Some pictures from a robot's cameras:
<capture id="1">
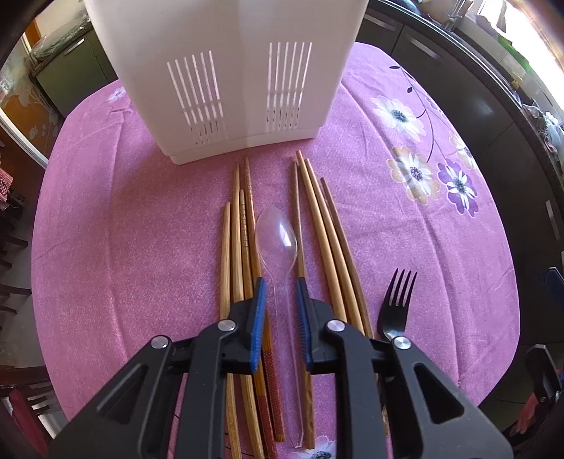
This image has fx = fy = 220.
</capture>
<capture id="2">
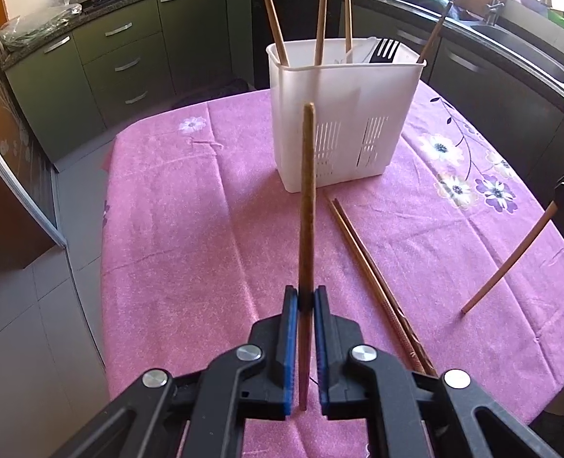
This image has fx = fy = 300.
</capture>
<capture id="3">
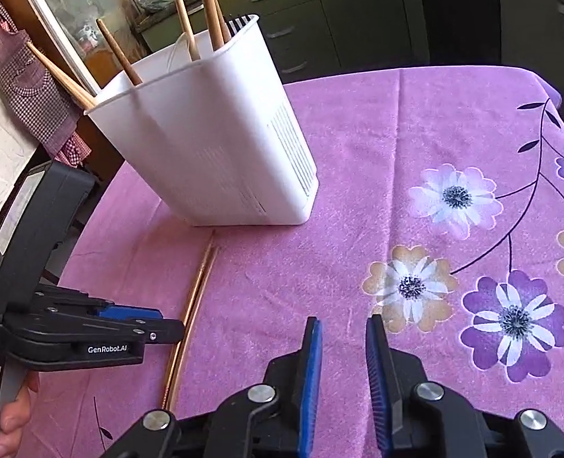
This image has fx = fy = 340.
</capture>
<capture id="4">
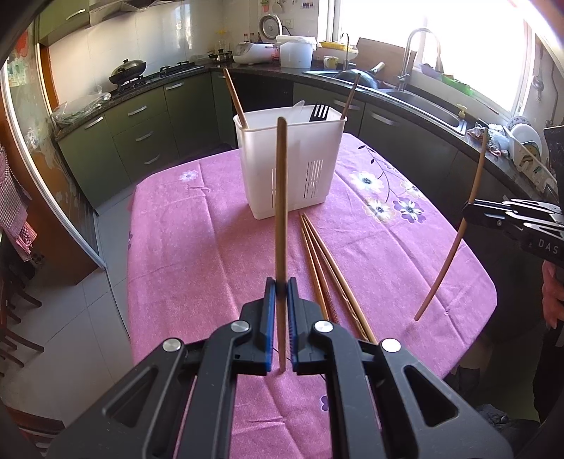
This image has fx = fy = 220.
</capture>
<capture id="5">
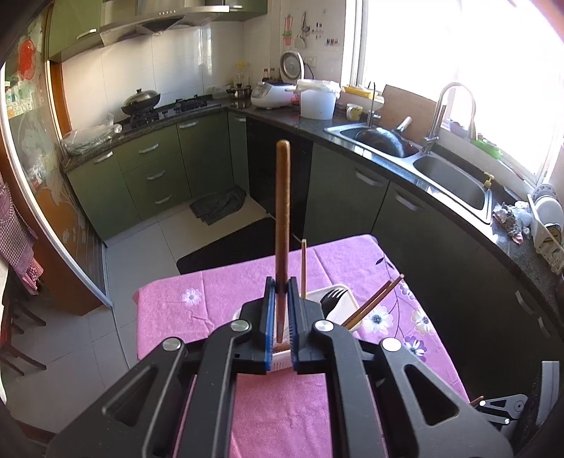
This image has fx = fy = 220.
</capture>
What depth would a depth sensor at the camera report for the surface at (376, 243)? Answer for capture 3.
About 9.5 inches.

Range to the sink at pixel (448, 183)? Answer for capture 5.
About 31.4 inches.

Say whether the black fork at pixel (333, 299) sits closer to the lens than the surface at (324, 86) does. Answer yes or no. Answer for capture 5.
Yes.

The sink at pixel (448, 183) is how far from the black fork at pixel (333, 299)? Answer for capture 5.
About 38.2 inches.

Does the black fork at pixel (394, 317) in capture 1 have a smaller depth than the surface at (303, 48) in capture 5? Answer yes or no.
Yes.

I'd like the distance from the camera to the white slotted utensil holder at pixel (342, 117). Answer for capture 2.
About 10.3 inches.

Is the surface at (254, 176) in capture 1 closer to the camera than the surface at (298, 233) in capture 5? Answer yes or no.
Yes.

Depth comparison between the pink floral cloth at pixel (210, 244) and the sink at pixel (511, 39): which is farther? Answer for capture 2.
The sink.

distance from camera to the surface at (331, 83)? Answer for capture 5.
About 38.1 inches.

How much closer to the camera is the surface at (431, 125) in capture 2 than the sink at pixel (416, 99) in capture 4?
15.4 inches.

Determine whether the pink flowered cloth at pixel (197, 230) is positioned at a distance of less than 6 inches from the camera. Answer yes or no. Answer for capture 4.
No.

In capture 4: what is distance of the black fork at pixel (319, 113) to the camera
About 11.4 inches.

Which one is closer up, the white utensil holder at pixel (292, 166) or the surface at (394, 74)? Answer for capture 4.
The white utensil holder at pixel (292, 166).

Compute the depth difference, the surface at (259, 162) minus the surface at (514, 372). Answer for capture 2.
About 6.4 inches.

